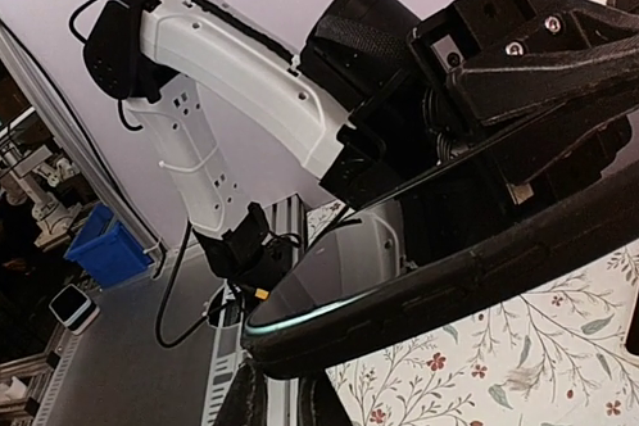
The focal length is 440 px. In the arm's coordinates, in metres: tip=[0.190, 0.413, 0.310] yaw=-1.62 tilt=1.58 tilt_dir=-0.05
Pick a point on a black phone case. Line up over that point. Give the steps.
Black phone case: at (637, 199)
Spot straight below the gripper: below the picture
Offset right in the picture ≈ 0.082 m
Offset up in the picture ≈ -0.012 m, ignoring height (the point only appears above the landing spot because of the viewpoint)
Picture right, in the arm's axes = (cos(yaw), sin(yaw)) = (cos(-1.62), sin(-1.62)) = (-0.049, -0.999)
Picture up, in the arm's axes = (-sin(yaw), cos(yaw)) = (0.999, -0.049)
Move = offset right · picture right + offset up · picture up = 0.082 · (-0.049, -0.999) + (-0.012) · (0.999, -0.049) = (-0.016, -0.081) m
Goal = tip + move = (0.190, 0.413) + (-0.016, -0.081) = (0.174, 0.332) m
Length of the move = √((-0.016)² + (-0.081)²) = 0.083 m
Lined up before moving (within 0.02 m)? 0.083 ≥ 0.02, so no
